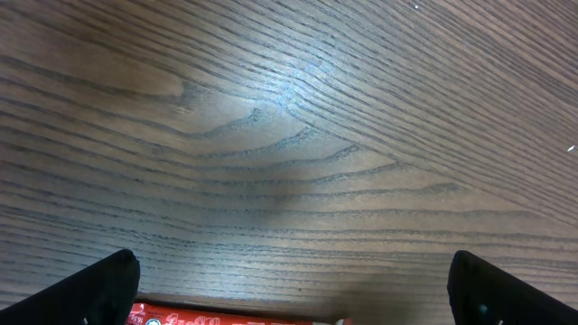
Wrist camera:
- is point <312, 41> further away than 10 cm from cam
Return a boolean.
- true
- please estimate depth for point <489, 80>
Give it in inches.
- It's roughly 7.4 in from the lens.
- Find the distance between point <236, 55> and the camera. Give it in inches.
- Roughly 5.7 in from the viewpoint.
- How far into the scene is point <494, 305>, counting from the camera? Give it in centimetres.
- 7.2 cm or so.
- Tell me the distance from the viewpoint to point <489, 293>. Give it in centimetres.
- It's roughly 7.3 cm from the lens.
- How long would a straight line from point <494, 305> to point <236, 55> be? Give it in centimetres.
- It comes to 13.9 cm.
